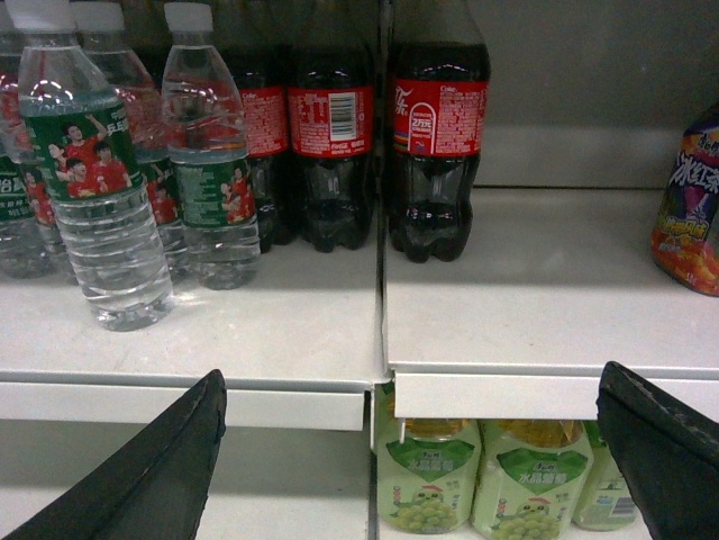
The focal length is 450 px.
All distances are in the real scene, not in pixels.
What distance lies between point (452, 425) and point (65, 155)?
1.144 ft

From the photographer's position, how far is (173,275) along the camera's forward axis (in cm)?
40.5

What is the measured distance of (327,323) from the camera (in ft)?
1.193

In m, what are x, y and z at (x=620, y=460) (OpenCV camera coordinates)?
(0.053, 0.037, 0.093)

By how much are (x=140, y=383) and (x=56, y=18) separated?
23.3cm

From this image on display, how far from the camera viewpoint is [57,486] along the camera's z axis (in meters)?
0.513

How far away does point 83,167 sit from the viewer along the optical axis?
0.279 meters

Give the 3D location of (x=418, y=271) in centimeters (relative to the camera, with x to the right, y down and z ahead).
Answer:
(4.7, -0.9, 41.6)

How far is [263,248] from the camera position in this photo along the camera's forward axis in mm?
453

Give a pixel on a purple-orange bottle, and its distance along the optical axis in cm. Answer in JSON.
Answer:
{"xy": [691, 225], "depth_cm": 37.2}

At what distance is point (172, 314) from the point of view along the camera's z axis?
1.213ft

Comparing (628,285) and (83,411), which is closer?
(83,411)

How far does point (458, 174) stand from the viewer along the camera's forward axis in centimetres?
38.9

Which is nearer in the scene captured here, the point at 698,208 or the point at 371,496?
the point at 698,208

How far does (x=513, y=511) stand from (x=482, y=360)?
19.3cm

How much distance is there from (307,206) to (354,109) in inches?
4.11

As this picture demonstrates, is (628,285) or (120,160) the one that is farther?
(628,285)

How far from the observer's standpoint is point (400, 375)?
1.002ft
